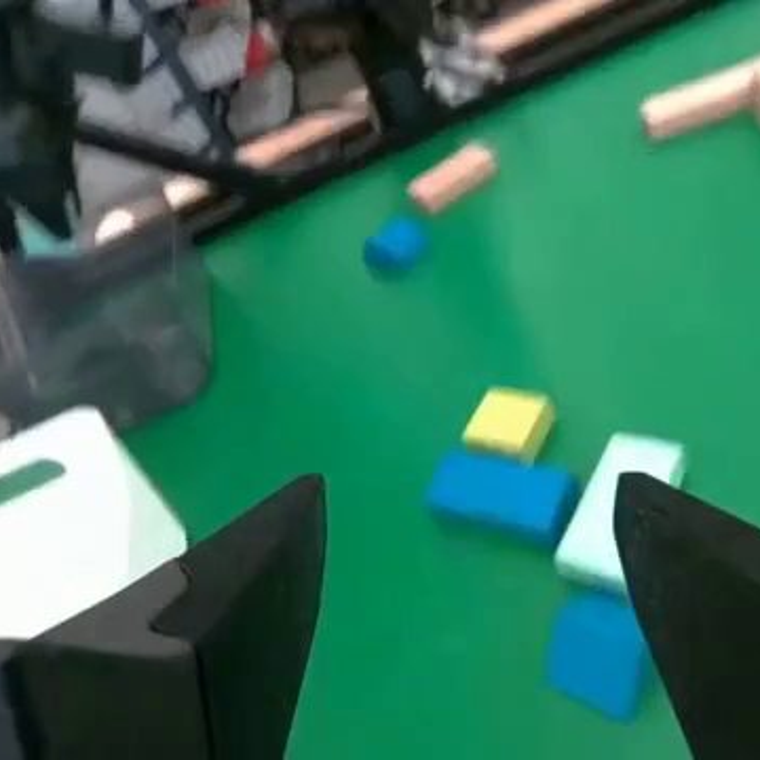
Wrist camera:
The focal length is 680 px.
Operator: Suppose you tipped the photo onto its side so its top edge faced right. Which of the blue block at pixel x=594, y=649 or the blue bar would sit nearer the left edge?
Robot: The blue block
Operator: If only the left half of the picture were kept, would the blue bar be cropped out?
Robot: Yes
